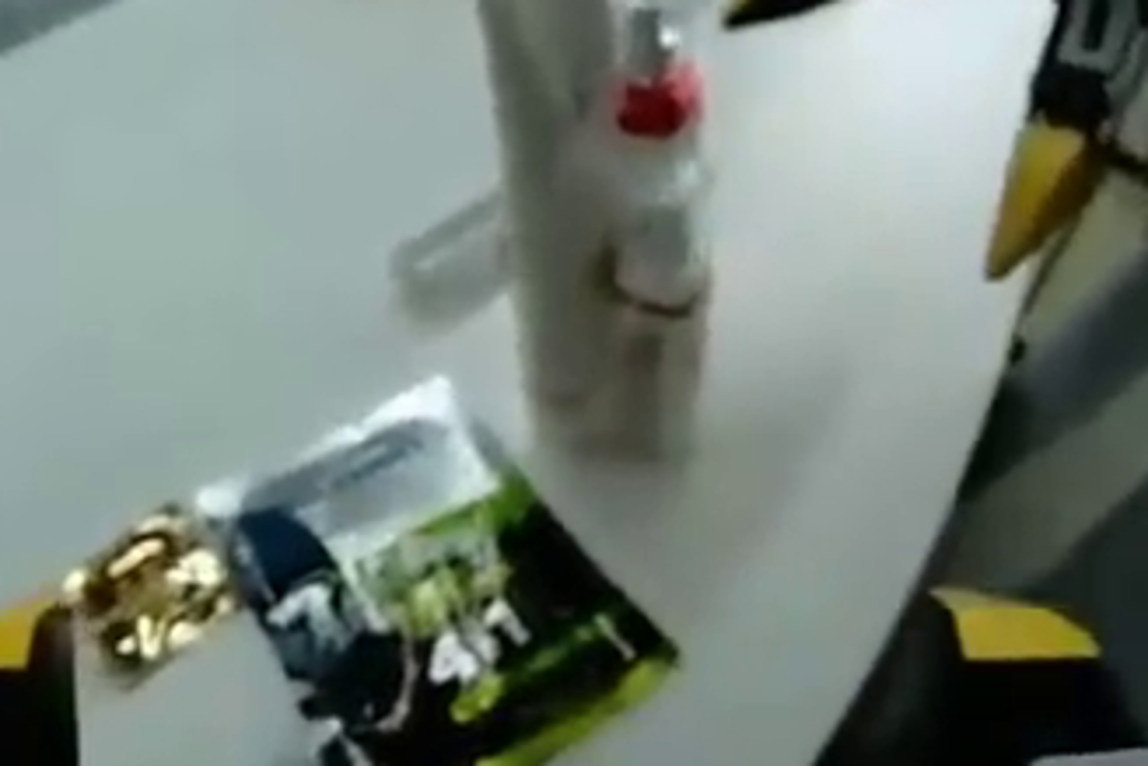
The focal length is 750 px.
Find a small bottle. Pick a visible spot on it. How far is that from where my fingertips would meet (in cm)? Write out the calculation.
Where the fingertips would meet: at (450, 581), depth ~ 12.4 cm
Small bottle: at (656, 169), depth ~ 21.9 cm
Forward = object depth - fingertip depth = 21.9 - 12.4 = 9.5 cm
Right of the fingertips ~ 6.0 cm
Down from the fingertips ~ -8.9 cm
Distance = sqrt(forward**2 + right**2 + down**2) = sqrt(9.5**2 + 6.0**2 + (-8.9)**2) = 14.3 cm
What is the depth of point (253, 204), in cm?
45.5
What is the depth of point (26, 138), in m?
0.616
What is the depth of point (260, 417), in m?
0.318
